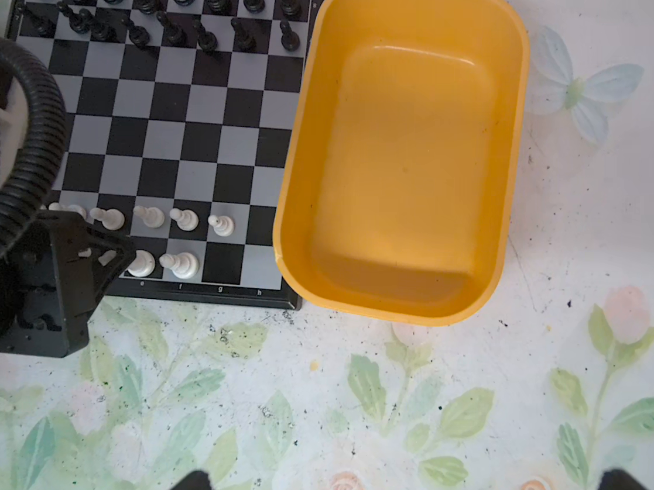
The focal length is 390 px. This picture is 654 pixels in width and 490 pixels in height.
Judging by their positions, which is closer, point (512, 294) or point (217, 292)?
point (512, 294)

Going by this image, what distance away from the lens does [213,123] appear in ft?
1.217

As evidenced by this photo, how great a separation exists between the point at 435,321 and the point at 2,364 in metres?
0.362

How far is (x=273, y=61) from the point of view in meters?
0.372

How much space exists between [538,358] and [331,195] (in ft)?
0.721

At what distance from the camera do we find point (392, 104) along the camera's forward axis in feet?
1.171

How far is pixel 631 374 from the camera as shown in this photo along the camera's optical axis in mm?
281

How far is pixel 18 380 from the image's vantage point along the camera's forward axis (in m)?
0.379

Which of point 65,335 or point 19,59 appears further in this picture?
point 65,335

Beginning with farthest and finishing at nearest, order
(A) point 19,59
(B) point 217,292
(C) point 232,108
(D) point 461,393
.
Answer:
(C) point 232,108
(B) point 217,292
(D) point 461,393
(A) point 19,59

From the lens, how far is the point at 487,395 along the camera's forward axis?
30.1 cm

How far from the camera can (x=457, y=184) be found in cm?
33.3

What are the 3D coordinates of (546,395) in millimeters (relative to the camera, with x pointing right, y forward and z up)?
(181, 291, -117)

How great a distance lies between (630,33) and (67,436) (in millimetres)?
595

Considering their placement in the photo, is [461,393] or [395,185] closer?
[461,393]

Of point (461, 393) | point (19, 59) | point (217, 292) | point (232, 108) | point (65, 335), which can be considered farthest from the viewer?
point (232, 108)

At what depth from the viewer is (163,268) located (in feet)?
1.162

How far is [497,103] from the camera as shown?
0.330 metres

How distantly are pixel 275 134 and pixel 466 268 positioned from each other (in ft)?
0.643

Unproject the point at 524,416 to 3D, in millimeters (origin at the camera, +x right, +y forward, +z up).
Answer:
(162, 292, -133)

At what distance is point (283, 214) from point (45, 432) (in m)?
0.265

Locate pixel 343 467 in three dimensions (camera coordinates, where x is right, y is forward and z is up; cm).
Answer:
(1.6, 31.4, -16.9)

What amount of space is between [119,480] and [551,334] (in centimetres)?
37.0
